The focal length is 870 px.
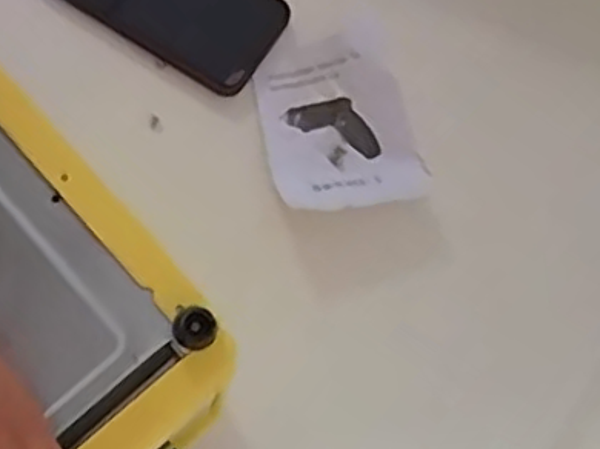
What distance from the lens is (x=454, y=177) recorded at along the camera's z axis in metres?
0.598

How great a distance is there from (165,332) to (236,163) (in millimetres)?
214

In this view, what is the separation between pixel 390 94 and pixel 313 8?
82 millimetres

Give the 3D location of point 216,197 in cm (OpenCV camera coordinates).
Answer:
(-5.5, -1.8, 56.9)

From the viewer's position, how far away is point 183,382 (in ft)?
1.235

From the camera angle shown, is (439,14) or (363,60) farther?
(439,14)

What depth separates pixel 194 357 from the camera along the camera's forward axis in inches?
14.79

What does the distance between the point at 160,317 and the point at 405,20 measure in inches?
13.36

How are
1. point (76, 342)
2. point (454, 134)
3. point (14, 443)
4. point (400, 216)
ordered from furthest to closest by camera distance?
1. point (454, 134)
2. point (400, 216)
3. point (76, 342)
4. point (14, 443)

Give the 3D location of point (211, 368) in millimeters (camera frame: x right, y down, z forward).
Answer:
(-39, 63, 378)

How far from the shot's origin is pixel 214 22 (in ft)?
1.954

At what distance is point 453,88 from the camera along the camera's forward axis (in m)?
0.609

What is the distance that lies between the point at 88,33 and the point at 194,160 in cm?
11.4

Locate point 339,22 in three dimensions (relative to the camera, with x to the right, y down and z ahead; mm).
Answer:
(24, -133, 594)

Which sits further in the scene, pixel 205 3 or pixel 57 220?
pixel 205 3

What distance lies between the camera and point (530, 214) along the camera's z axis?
1.995ft

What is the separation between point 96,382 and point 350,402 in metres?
0.252

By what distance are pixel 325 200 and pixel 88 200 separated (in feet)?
0.687

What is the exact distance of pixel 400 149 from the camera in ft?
1.905

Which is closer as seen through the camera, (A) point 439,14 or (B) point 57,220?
(B) point 57,220

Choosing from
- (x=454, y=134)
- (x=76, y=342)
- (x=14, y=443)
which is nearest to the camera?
(x=14, y=443)

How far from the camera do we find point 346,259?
563 mm

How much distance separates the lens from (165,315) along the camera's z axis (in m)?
0.371
